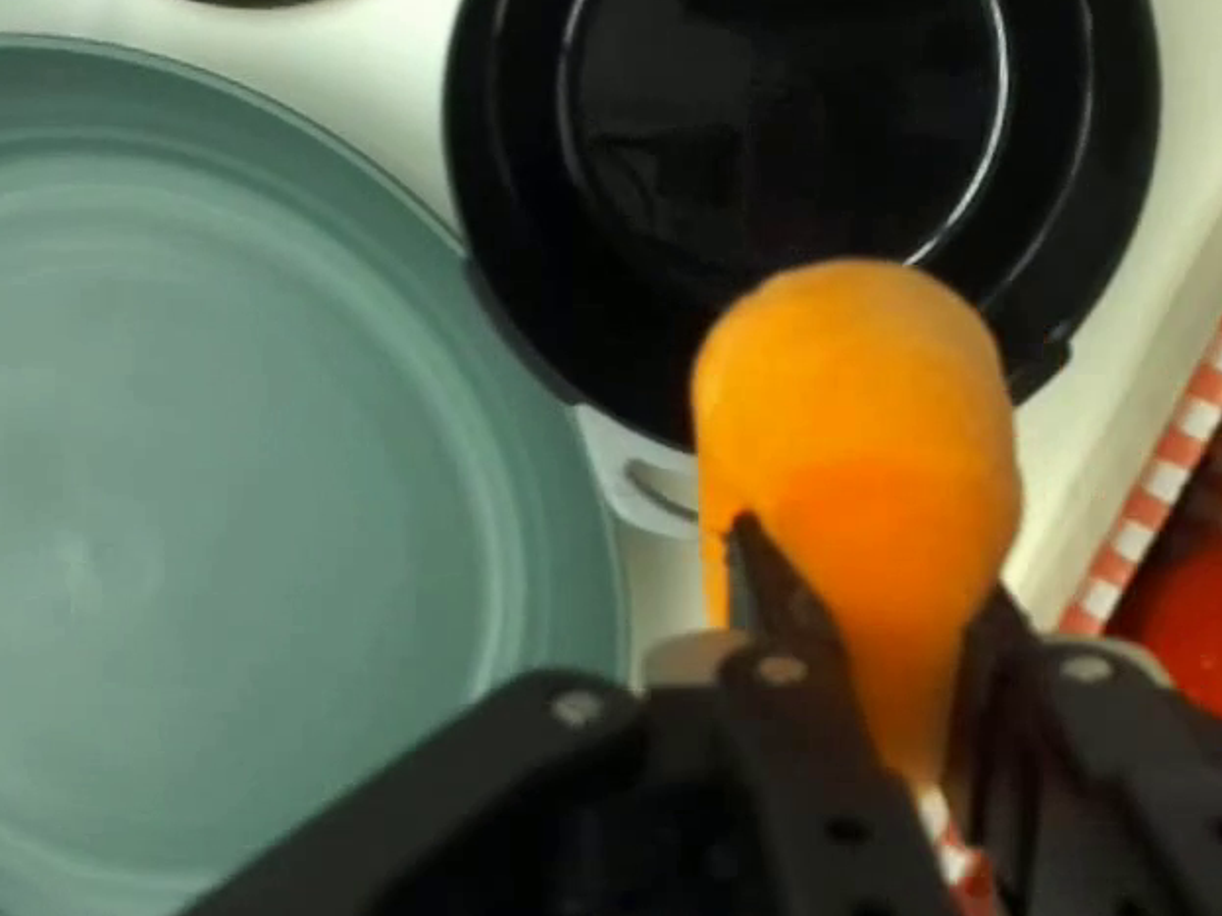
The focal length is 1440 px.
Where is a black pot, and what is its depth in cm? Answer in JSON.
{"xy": [803, 42], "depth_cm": 29.1}
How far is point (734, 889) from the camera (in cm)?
11.4
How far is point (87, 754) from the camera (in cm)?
37.6
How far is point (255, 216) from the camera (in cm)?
32.5
